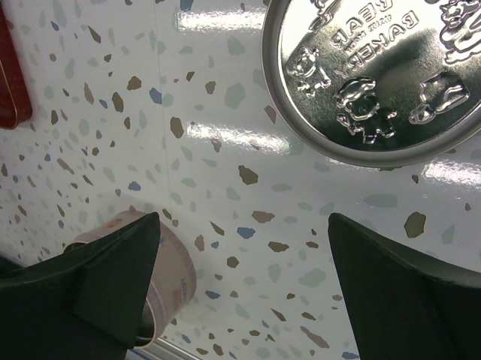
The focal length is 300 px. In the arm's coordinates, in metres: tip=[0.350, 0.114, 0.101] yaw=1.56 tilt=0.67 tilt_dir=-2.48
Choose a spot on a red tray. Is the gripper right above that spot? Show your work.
Red tray: pixel (16, 106)
Where the gripper would land: (298, 170)
Gap right in the picture ≈ -0.319 m
Gap up in the picture ≈ 0.034 m
Picture right, in the arm's axes = (cos(yaw), sin(yaw)) = (cos(1.56), sin(1.56)) = (0.011, 1.000)
Picture up, in the arm's axes = (-sin(yaw), cos(yaw)) = (-1.000, 0.011)
Move = gap right × picture right + gap up × picture up = -0.319 × (0.011, 1.000) + 0.034 × (-1.000, 0.011) = (-0.038, -0.319) m
Goal = tip + move = (0.350, 0.114) + (-0.038, -0.319) = (0.312, -0.205) m
Distance to move = √((-0.038)² + (-0.319)²) = 0.321 m
Lined up (within 0.02 m)? 0.321 ≥ 0.02, so no
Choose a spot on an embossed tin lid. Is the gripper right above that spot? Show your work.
Embossed tin lid: pixel (373, 80)
Where the gripper would land: (298, 170)
Gap right in the picture ≈ 0.045 m
Gap up in the picture ≈ 0.065 m
Picture right, in the arm's axes = (cos(yaw), sin(yaw)) = (cos(1.56), sin(1.56)) = (0.011, 1.000)
Picture up, in the arm's axes = (-sin(yaw), cos(yaw)) = (-1.000, 0.011)
Move = gap right × picture right + gap up × picture up = 0.045 × (0.011, 1.000) + 0.065 × (-1.000, 0.011) = (-0.065, 0.046) m
Goal = tip + move = (0.350, 0.114) + (-0.065, 0.046) = (0.285, 0.160) m
Distance to move = √((-0.065)² + 0.046²) = 0.080 m
Lined up (within 0.02 m)? 0.080 ≥ 0.02, so no
